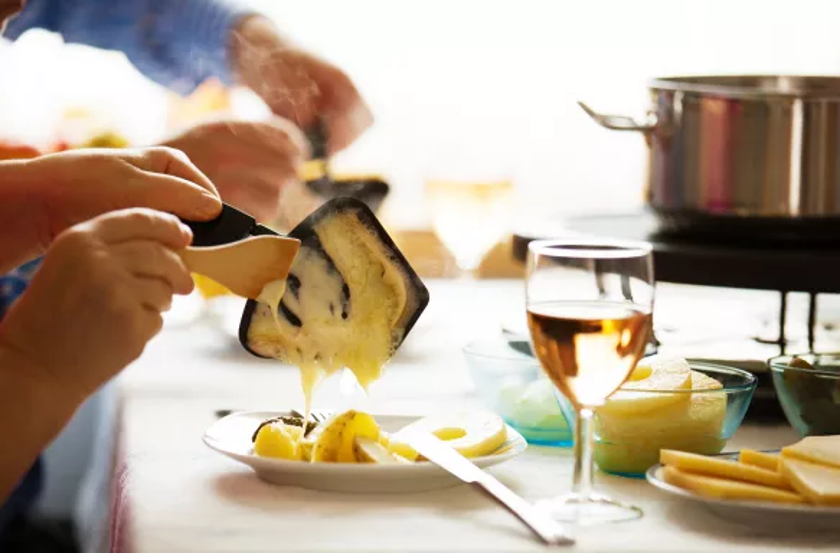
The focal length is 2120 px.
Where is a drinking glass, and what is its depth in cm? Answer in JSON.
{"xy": [590, 344], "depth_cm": 138.7}
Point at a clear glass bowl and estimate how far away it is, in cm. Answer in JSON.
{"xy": [667, 421], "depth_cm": 149.7}
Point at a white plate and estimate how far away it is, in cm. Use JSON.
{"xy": [342, 474], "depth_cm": 142.7}
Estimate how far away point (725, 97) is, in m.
1.673
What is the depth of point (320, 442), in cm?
144.8
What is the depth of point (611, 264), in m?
1.388
